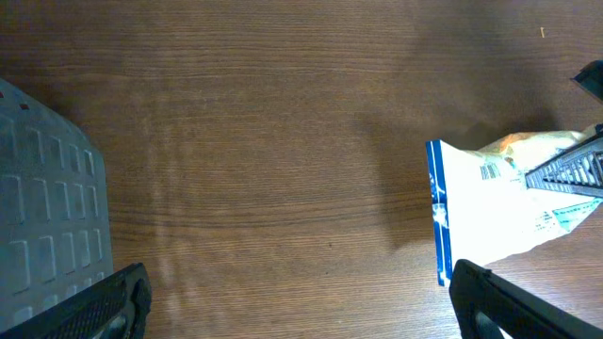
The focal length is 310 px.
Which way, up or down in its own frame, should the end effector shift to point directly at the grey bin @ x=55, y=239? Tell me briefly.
You'd move down.
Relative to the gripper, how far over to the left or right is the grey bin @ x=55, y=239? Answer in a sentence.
Relative to the jaws, the side-to-side position of the grey bin @ x=55, y=239 is 0.174 m to the left.
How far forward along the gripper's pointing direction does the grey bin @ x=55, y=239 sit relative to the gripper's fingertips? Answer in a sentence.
Counting only the direction the gripper points, the grey bin @ x=55, y=239 is ahead of the jaw tips by 0.099 m.
